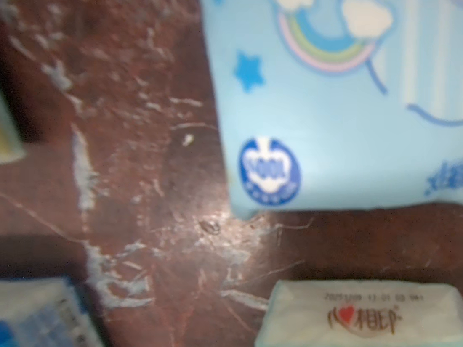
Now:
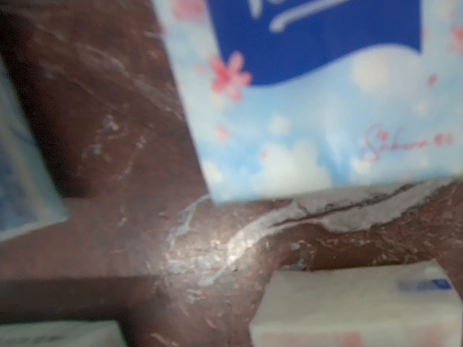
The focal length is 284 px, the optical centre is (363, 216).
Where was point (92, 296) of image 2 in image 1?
[421, 258]
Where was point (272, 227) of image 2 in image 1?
out of view
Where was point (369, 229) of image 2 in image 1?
out of view
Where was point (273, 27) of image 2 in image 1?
out of view
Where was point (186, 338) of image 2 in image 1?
out of view
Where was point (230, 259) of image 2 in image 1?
out of view
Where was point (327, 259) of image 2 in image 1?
out of view
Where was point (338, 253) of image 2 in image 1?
out of view
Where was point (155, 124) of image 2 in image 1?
out of view
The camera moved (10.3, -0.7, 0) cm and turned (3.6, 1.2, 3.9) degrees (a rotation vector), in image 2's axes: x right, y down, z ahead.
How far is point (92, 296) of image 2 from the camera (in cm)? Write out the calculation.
In image 1: (421, 258)
Lens distortion: small, but non-square pixels can throw off triangulation
Estimated depth ≈ 8.9 cm
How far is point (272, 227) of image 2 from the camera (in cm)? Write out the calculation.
In image 1: out of view, so can't triangulate
Estimated depth ≈ 8.6 cm
